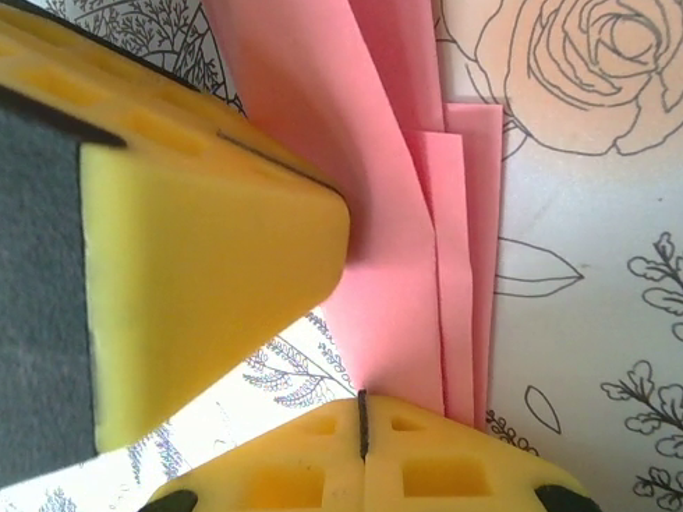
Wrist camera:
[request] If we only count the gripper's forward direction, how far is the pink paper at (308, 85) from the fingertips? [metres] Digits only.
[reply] 0.016
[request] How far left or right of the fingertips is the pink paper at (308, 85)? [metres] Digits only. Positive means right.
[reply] -0.009
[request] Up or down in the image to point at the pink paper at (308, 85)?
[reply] up
